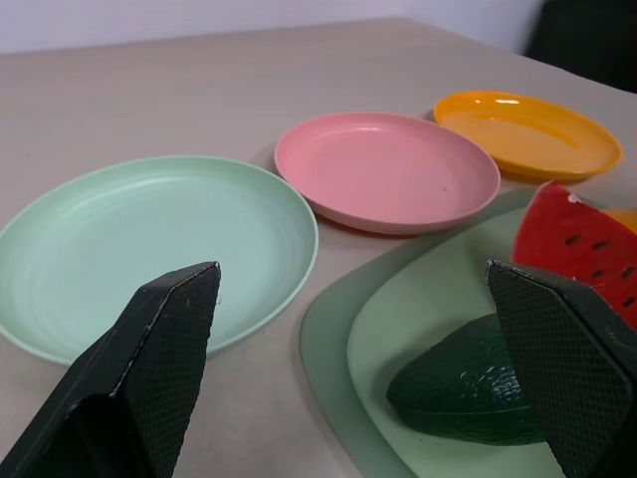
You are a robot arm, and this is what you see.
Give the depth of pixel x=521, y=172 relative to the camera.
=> 35.7 cm
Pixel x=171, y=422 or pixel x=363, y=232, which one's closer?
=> pixel x=171, y=422
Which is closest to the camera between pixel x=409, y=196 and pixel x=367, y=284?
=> pixel x=367, y=284
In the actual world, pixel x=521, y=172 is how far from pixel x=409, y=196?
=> 11.9 cm
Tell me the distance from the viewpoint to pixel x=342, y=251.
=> 27.0 cm
